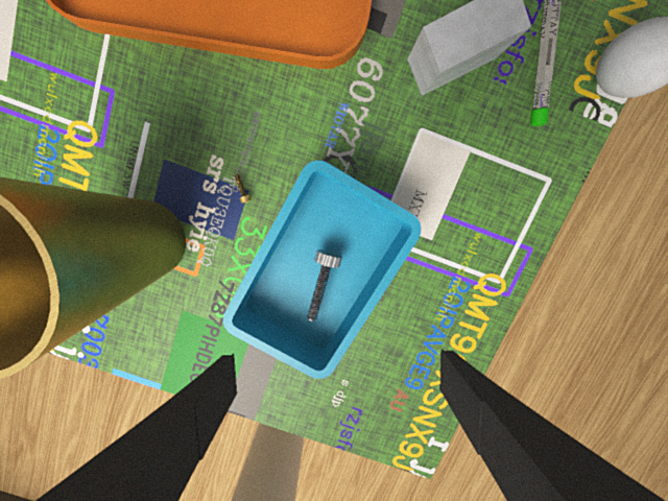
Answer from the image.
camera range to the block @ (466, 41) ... 15 centimetres
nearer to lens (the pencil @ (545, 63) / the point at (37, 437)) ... The pencil @ (545, 63)
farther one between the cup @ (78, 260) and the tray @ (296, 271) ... The tray
